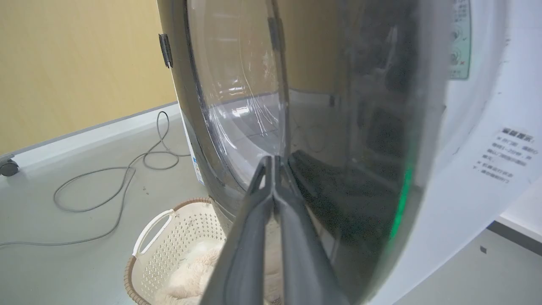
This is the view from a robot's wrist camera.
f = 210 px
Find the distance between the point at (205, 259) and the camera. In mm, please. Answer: About 436 mm.
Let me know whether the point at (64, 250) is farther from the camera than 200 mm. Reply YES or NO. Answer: YES.
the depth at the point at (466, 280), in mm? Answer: About 524 mm.
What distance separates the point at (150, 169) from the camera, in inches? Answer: About 32.7 in.
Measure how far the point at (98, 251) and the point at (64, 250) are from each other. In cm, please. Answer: About 10.0 cm.
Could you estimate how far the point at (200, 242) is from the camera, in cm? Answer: About 57.9 cm.
